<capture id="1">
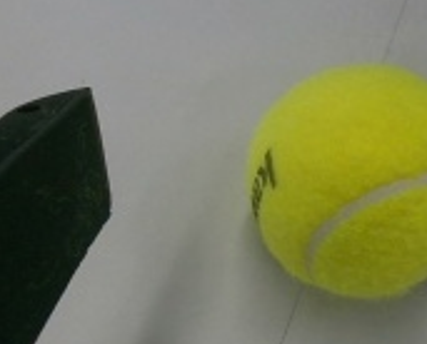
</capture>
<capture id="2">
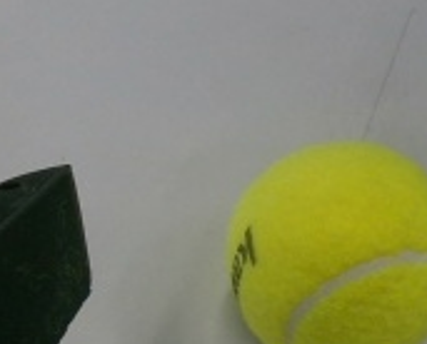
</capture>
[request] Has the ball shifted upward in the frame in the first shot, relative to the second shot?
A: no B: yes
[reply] B
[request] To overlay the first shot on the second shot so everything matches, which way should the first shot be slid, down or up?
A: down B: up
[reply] A
